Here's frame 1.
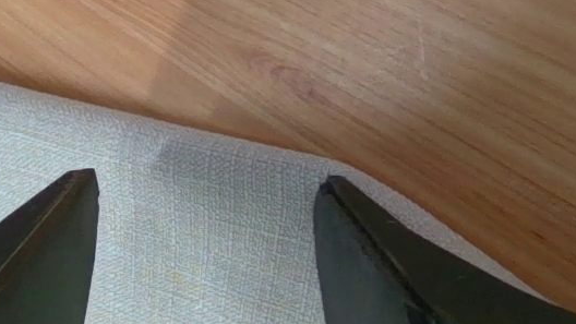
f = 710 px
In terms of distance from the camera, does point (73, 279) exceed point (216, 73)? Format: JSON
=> {"estimate": false}
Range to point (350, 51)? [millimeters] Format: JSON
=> {"estimate_mm": 151}
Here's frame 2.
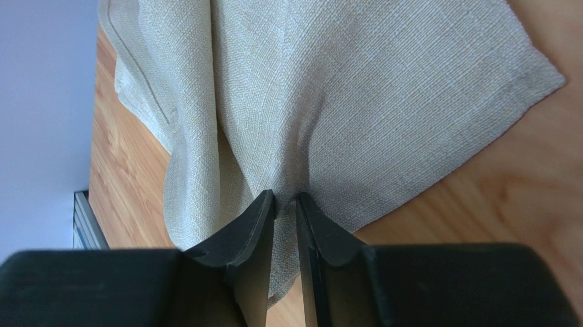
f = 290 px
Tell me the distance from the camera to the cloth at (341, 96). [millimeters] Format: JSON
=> {"estimate_mm": 123}
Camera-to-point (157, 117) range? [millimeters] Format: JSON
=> {"estimate_mm": 231}
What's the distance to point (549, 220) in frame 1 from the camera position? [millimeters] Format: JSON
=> {"estimate_mm": 141}
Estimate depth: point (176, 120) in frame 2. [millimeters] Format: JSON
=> {"estimate_mm": 218}
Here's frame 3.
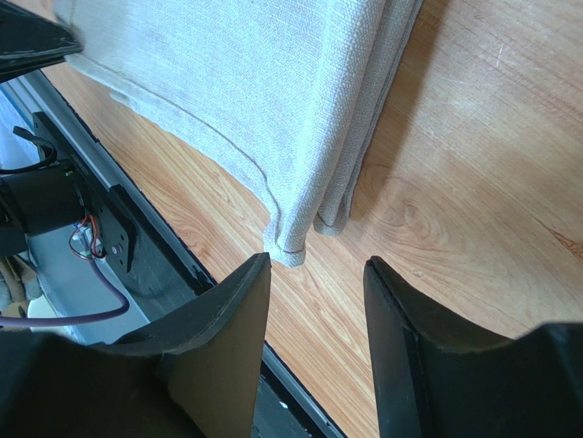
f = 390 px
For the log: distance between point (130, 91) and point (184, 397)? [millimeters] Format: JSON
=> {"estimate_mm": 267}
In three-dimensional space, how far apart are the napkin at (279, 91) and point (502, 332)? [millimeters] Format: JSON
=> {"estimate_mm": 143}
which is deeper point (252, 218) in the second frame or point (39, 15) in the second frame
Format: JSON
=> {"estimate": "point (39, 15) in the second frame"}
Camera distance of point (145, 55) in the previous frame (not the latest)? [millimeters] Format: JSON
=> {"estimate_mm": 222}
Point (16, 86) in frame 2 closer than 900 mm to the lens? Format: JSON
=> {"estimate": true}
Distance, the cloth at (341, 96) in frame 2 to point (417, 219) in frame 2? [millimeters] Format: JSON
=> {"estimate_mm": 58}
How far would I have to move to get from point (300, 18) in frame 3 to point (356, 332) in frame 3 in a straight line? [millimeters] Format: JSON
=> {"estimate_mm": 160}
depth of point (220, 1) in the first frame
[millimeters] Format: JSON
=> {"estimate_mm": 161}
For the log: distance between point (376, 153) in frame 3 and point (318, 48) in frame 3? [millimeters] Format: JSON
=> {"estimate_mm": 51}
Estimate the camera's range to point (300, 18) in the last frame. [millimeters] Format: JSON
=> {"estimate_mm": 169}
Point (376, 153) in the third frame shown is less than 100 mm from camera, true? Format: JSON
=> {"estimate": false}
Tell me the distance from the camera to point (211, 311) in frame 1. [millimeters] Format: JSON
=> {"estimate_mm": 179}
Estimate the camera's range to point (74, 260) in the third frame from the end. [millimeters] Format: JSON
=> {"estimate_mm": 124}
